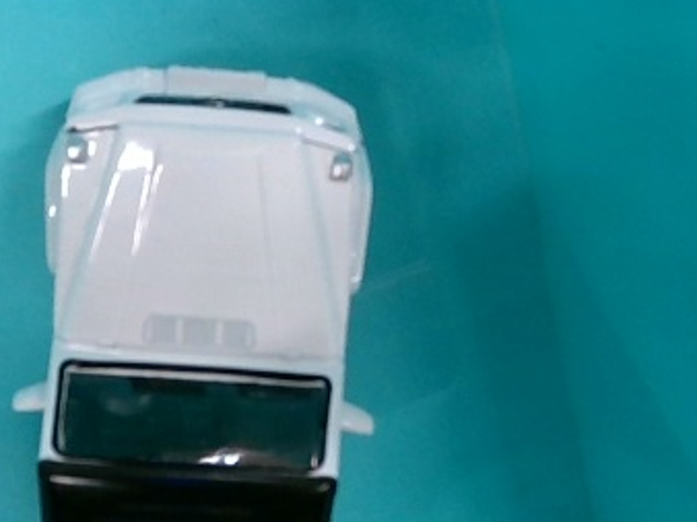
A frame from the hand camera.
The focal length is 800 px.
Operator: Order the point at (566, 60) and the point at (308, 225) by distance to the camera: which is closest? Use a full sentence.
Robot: Measured from the camera, the closer of the point at (566, 60) and the point at (308, 225) is the point at (308, 225).
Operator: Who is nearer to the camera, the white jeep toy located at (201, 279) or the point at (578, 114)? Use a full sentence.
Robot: Of the two, the white jeep toy located at (201, 279) and the point at (578, 114), the one nearest the camera is the white jeep toy located at (201, 279).
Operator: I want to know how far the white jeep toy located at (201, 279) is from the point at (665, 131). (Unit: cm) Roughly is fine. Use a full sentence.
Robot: The white jeep toy located at (201, 279) and the point at (665, 131) sit about 8 centimetres from each other.
